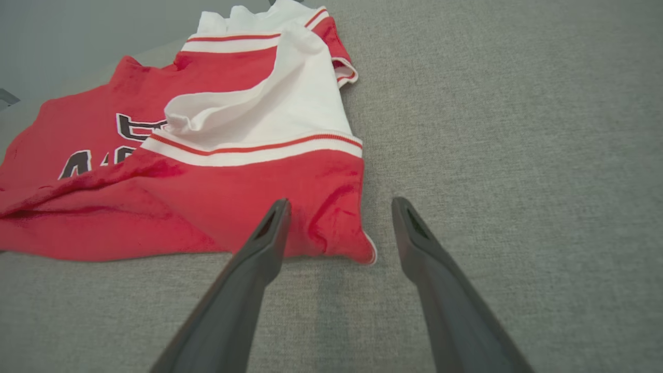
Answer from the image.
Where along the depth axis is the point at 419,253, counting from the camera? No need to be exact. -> 0.08 meters.
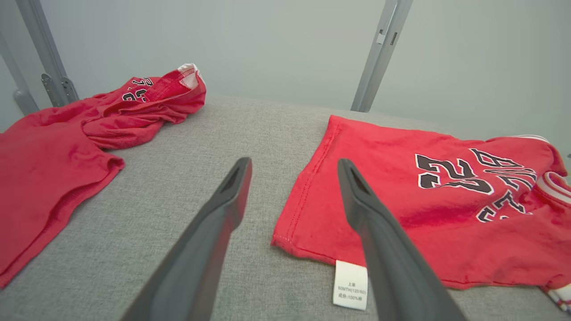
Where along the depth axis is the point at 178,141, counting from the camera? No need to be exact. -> 0.28 meters.
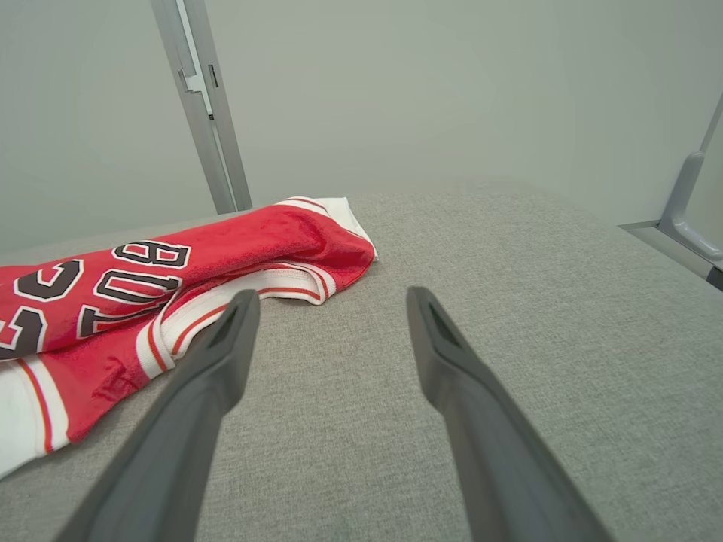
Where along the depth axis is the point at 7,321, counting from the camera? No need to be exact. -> 0.22 meters.
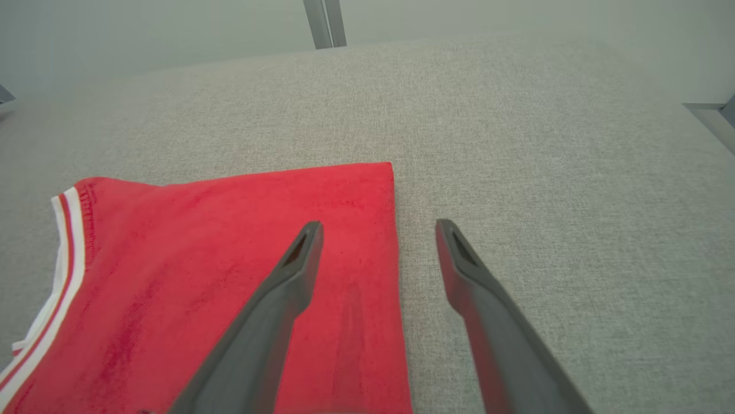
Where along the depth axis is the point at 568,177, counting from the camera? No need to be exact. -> 0.20 meters.
